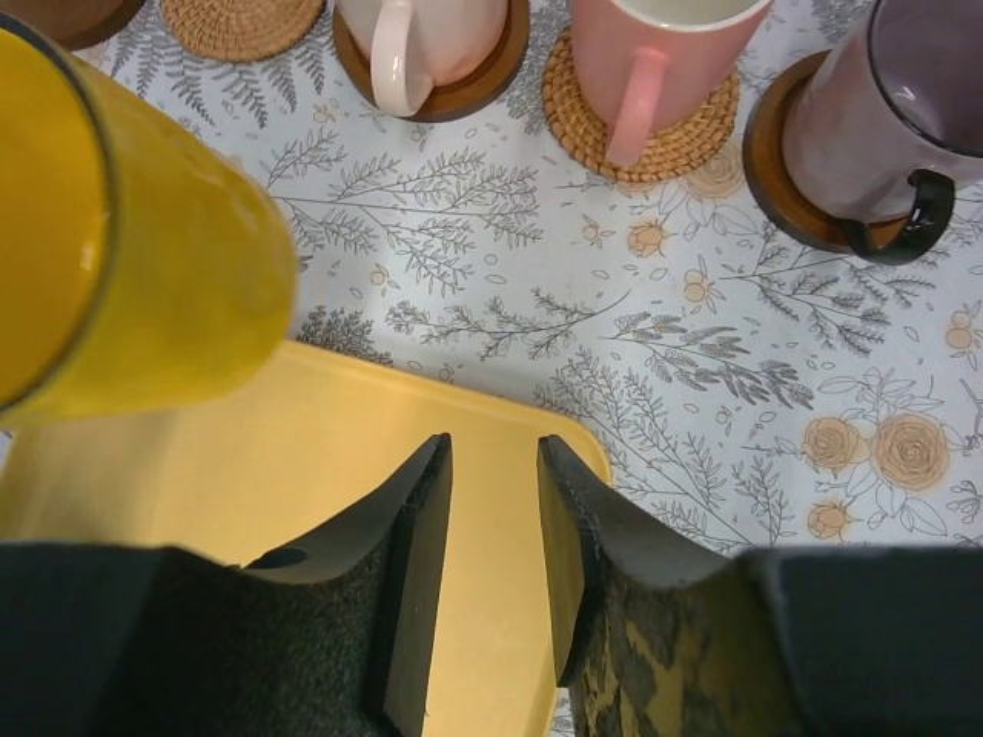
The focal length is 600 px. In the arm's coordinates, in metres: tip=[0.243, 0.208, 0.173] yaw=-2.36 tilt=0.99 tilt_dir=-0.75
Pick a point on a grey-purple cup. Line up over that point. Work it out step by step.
Grey-purple cup: pixel (922, 108)
Going straight down, the gripper lands at: (515, 448)
Offset right in the image ≈ 0.207 m
Offset up in the image ≈ 0.172 m
Image right, in the arm's axes = (cos(yaw), sin(yaw)) = (cos(-2.36), sin(-2.36)) = (-0.710, -0.704)
Image up, in the arm's axes = (-sin(yaw), cos(yaw)) = (0.704, -0.710)
Move = offset right * image right + offset up * image up = 0.207 * (-0.710, -0.704) + 0.172 * (0.704, -0.710) = (-0.026, -0.268) m
Target = tip + move = (0.243, 0.208) + (-0.026, -0.268) = (0.217, -0.060) m
Distance to move = sqrt((-0.026)^2 + (-0.268)^2) = 0.269 m
Lined up before moving (within 0.02 m)? 0.269 >= 0.02, so no
